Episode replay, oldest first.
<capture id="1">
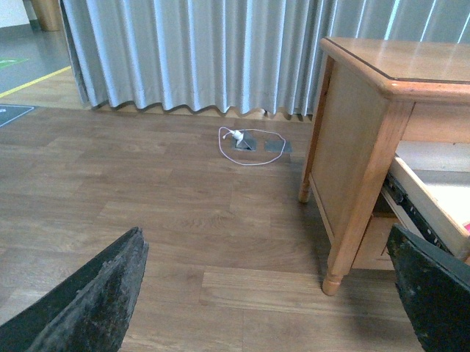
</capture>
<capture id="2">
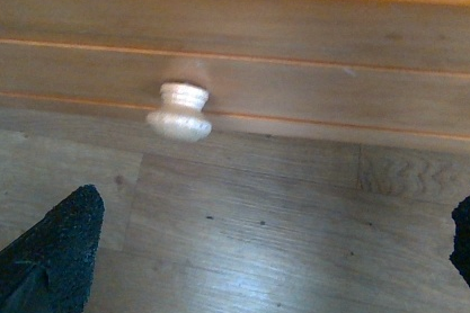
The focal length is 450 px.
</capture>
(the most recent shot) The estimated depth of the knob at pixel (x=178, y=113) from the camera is 166 mm.
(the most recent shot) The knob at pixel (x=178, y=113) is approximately 19 mm in width.
